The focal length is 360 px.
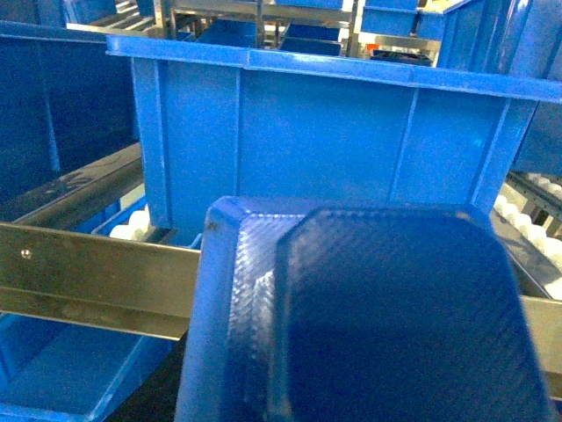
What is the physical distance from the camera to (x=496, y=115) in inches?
10.61

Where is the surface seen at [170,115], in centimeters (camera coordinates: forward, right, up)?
(29.6, -10.0, 8.7)

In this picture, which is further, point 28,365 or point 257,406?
point 28,365

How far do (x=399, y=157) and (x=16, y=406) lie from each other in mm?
734

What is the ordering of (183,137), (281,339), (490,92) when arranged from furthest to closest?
(183,137)
(490,92)
(281,339)

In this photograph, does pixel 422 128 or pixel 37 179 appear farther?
pixel 37 179

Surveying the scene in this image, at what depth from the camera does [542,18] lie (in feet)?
1.927

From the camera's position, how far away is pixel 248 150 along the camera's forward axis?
0.980ft

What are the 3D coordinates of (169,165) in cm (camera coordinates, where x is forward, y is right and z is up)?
(31.6, -10.7, 4.8)

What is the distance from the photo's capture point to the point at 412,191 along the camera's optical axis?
30.3 cm

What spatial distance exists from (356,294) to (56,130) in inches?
17.99

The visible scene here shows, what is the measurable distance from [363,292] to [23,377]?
817 mm

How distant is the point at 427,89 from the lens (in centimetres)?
26.2

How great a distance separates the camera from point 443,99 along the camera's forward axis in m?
0.266

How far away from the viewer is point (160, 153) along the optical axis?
308mm

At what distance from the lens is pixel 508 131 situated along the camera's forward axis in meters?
0.273

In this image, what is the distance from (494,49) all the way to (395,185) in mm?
514

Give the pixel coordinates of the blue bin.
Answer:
(54, 374)
